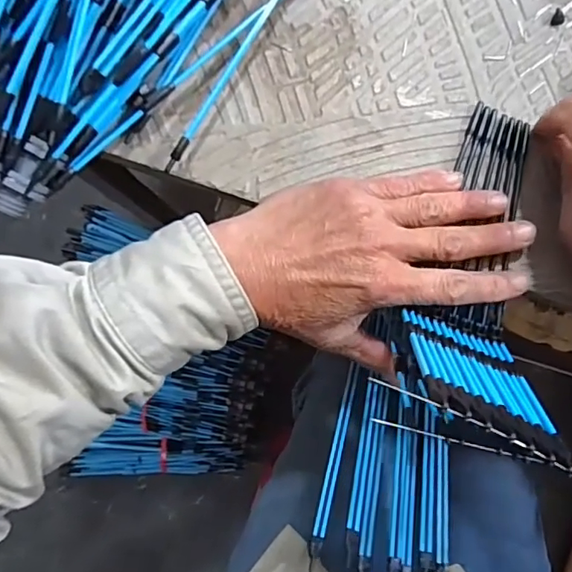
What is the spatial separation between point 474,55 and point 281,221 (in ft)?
0.496

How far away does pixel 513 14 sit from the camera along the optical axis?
30.0 cm

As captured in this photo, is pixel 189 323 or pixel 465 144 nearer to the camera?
pixel 189 323

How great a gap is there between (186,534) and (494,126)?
0.955 m

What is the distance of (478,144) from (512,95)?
3.6 cm

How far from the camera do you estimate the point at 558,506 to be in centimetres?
92.5

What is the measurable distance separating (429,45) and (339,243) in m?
0.134

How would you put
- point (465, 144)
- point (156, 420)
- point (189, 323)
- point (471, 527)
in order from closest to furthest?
point (189, 323), point (465, 144), point (471, 527), point (156, 420)

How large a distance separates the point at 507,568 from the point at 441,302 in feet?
1.065

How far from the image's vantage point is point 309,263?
258 mm

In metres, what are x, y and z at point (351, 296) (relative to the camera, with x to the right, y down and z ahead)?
(0.035, 0.006, 0.260)

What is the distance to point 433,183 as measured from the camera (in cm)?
28.0

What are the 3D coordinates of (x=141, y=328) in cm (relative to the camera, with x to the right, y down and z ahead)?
(-6.0, 2.0, 24.9)

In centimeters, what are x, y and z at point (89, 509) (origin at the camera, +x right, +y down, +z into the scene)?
(-34.4, 41.5, 101.1)

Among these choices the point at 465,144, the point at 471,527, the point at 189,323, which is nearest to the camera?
the point at 189,323

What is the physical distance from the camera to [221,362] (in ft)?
2.521

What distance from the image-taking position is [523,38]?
29.7cm

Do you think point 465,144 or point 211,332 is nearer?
point 211,332

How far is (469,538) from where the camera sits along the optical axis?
0.454 metres

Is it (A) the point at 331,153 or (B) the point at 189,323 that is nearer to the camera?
(B) the point at 189,323

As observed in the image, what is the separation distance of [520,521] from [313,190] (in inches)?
15.08

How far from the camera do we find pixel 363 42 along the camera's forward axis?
302 millimetres

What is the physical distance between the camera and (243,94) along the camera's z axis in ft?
0.987
